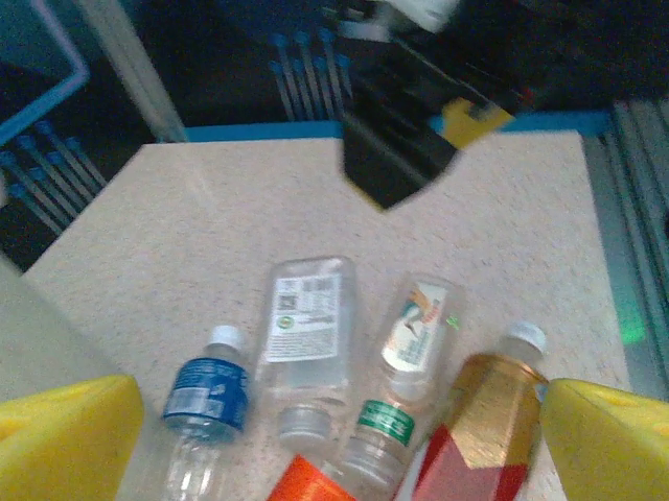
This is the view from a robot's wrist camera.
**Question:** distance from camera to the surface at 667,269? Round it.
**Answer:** 36 cm

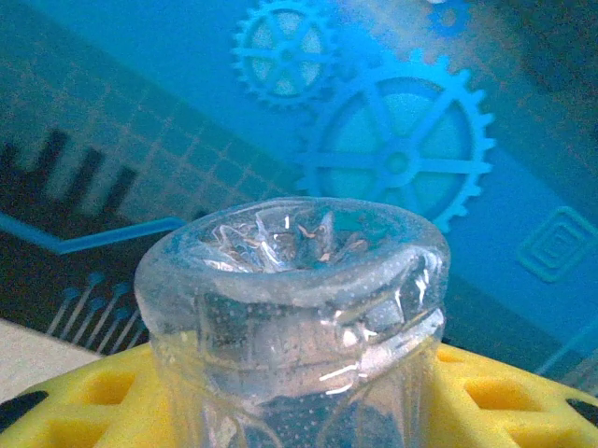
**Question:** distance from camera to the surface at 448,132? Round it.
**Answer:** 50 cm

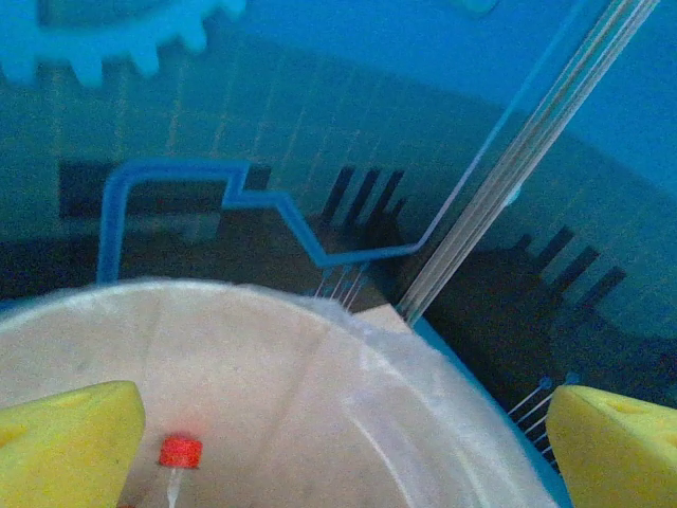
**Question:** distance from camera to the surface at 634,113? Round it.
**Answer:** 52 cm

